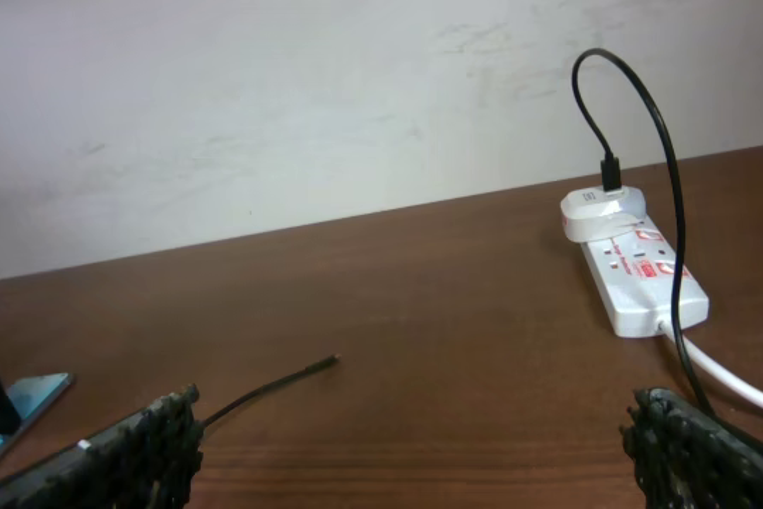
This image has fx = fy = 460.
To line the gripper up with the white adapter at (601, 214), it needs to move 0.156 m right.
The axial distance from the jaws to the white adapter at (601, 214) is 0.302 m.
